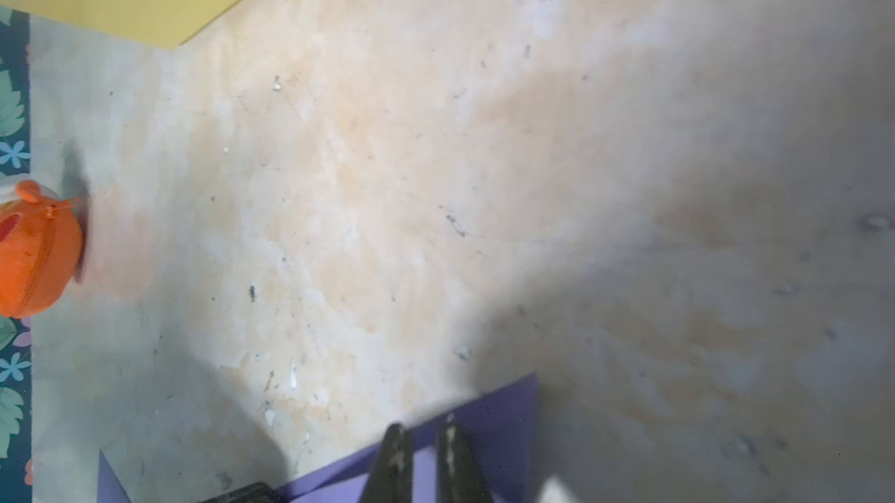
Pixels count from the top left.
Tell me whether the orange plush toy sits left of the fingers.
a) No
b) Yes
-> b) Yes
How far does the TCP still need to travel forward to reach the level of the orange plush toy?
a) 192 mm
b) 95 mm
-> a) 192 mm
